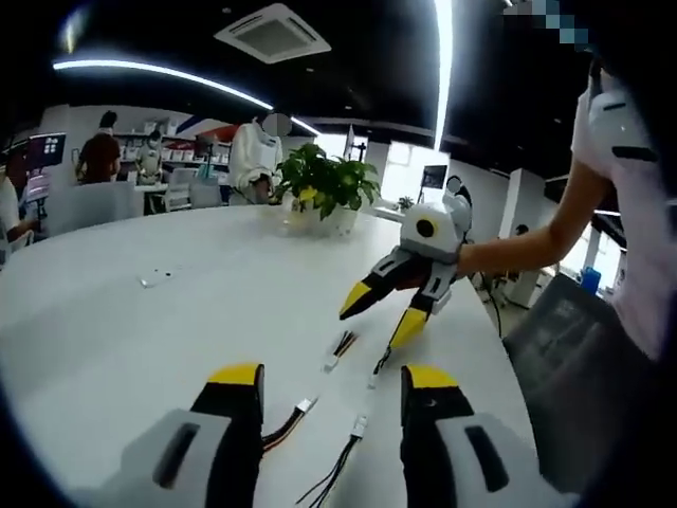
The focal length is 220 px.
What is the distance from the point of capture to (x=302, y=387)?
7.45 inches

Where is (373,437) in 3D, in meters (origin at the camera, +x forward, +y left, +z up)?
(0.145, -0.031, -0.150)

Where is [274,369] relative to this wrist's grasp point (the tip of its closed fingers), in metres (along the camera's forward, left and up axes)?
(0.080, 0.062, -0.061)

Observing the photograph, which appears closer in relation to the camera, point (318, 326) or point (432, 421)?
point (432, 421)

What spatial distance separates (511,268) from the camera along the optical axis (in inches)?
11.62

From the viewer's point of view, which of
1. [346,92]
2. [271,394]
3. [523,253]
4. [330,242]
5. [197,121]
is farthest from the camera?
[197,121]

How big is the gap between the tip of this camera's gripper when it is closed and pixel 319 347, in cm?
14.1

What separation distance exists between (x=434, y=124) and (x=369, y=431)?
487.0 centimetres

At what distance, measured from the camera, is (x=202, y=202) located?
2301 mm

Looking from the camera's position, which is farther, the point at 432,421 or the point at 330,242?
the point at 330,242

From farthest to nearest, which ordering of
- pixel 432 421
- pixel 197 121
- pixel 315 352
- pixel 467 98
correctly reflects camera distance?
pixel 197 121 → pixel 467 98 → pixel 315 352 → pixel 432 421

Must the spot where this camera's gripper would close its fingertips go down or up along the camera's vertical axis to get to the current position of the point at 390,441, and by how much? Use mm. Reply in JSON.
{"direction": "down", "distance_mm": 103}

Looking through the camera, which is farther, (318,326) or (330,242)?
(330,242)

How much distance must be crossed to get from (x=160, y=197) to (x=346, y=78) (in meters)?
3.29

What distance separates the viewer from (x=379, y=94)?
307.2 cm

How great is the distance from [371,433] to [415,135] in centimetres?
567.5

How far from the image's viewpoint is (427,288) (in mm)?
242

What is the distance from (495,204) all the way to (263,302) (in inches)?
218.09

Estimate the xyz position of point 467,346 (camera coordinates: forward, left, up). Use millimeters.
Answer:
(294, -206, -135)

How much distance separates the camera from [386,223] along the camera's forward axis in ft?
5.24

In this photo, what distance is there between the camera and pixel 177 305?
254 millimetres

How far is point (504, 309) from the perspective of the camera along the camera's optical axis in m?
2.66

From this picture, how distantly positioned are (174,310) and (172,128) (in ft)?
18.84

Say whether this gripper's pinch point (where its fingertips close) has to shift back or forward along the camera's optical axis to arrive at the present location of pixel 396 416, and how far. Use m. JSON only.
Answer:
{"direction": "forward", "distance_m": 0.045}

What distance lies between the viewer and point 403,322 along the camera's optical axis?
0.721 ft

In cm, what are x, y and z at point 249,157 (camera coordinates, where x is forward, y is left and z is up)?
(129.6, 59.0, 69.7)

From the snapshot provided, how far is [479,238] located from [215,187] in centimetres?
529.4
